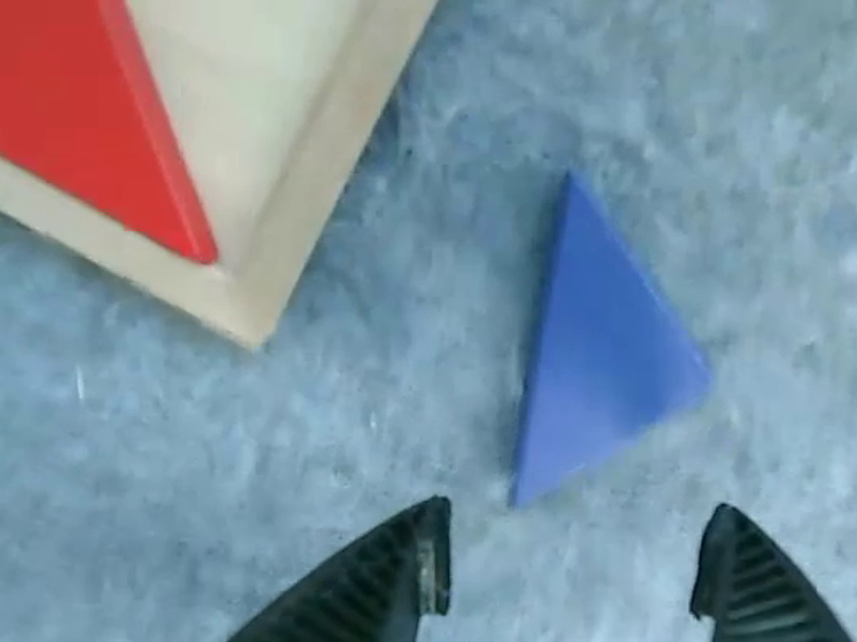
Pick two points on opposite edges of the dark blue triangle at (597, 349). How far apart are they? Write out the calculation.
Physical span ≈ 3.6 cm
Edge pixels: (534, 337), (710, 371)
Span in pixels = √((710 − 534)² + (371 − 337)²) = 179 px
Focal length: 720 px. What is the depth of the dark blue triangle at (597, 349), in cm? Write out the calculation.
Depth = focal length × physical span ÷ span in pixels = 720 × 3.6 ÷ 179 = 14.5 cm
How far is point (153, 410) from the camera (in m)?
0.149
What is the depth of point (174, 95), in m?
0.130
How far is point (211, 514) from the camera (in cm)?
15.6
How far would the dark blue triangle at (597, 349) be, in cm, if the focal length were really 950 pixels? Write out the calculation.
Depth = focal length × physical span ÷ span in pixels = 950 × 3.6 ÷ 179 = 19.1 cm
